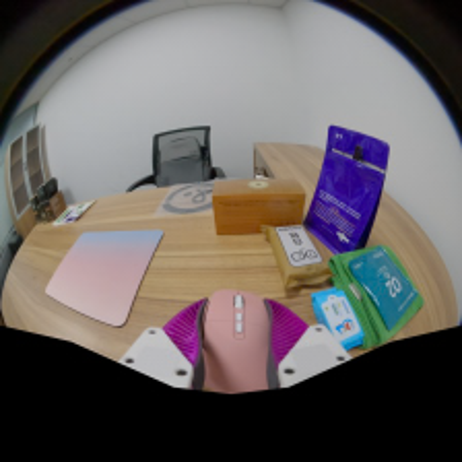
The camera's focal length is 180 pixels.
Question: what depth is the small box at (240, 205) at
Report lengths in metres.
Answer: 0.284 m

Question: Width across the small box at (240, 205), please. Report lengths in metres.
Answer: 0.088 m

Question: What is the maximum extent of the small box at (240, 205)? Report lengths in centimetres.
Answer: 14.7 cm

